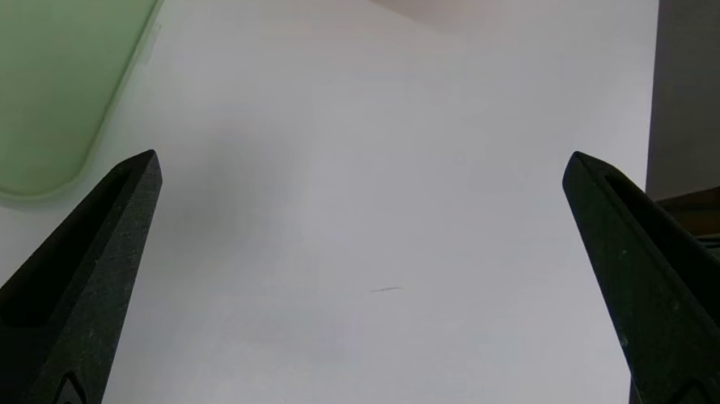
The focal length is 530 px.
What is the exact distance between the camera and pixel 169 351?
11.48 inches

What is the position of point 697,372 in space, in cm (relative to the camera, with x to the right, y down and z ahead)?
(4.7, 2.4, 7.8)

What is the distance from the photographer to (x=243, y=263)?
31.8 centimetres

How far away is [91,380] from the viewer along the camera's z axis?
0.079 metres

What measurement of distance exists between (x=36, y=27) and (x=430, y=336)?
317 mm

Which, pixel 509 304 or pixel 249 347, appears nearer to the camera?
pixel 249 347

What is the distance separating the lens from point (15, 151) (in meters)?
0.284

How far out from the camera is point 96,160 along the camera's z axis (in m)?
0.300

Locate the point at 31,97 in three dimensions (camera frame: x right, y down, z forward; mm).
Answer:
(-194, -62, 293)

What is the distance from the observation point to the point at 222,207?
0.322 metres

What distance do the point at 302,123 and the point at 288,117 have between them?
0.033 feet

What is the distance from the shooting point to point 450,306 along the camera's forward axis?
1.190 feet

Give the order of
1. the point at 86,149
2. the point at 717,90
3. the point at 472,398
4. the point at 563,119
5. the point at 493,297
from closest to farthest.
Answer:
the point at 86,149, the point at 472,398, the point at 493,297, the point at 563,119, the point at 717,90

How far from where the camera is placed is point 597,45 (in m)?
0.474

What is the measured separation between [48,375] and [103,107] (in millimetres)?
281

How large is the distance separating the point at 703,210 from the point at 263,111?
1.564 meters

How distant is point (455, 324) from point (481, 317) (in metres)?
0.022

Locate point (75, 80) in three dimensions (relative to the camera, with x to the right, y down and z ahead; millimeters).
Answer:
(-173, -74, 304)

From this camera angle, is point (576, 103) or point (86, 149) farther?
point (576, 103)

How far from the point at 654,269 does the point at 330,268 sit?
10.21 inches

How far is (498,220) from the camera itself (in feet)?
1.290

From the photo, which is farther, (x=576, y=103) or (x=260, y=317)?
(x=576, y=103)

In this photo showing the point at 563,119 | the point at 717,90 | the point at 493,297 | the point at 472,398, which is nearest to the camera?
the point at 472,398
